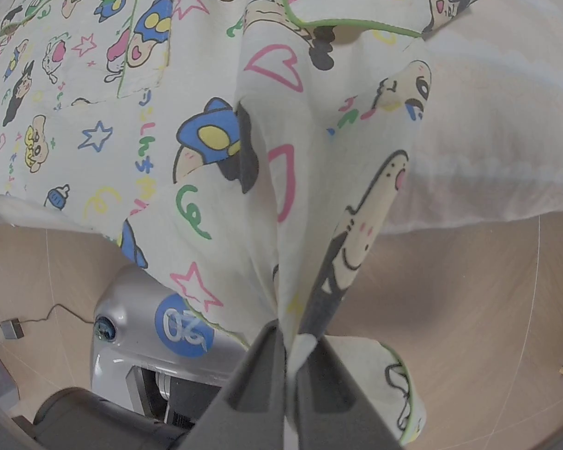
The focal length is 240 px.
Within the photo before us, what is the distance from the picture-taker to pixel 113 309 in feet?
1.09

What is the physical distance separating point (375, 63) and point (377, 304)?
0.53 m

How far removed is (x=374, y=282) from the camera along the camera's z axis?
20.18 inches

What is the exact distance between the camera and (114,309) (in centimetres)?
33.3

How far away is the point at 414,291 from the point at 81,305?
0.98 metres

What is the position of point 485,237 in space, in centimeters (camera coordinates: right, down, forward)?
(49.1, 4.3, 47.1)

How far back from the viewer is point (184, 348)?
31.6cm

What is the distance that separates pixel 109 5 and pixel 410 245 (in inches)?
23.80

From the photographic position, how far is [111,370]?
344 mm

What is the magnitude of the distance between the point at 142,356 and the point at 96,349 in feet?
0.34

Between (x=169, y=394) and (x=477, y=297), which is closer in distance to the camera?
(x=169, y=394)

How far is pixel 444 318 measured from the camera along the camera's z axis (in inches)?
19.87

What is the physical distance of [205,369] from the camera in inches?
12.48

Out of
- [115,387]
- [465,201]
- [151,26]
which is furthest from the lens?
[115,387]

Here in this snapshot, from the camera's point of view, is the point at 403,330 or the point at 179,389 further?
the point at 403,330

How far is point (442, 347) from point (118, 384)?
0.73 metres

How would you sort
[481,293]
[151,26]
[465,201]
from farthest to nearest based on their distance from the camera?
[481,293] → [465,201] → [151,26]

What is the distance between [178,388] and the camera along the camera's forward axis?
1.234 feet

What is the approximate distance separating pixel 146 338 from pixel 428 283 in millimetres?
572

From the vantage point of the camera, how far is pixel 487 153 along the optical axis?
111mm

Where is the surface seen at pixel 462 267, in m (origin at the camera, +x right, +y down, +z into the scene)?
(0.428, 0.112, 0.487)

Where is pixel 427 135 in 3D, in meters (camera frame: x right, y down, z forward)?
(0.081, -0.047, 0.112)

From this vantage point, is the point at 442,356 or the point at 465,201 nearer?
the point at 465,201
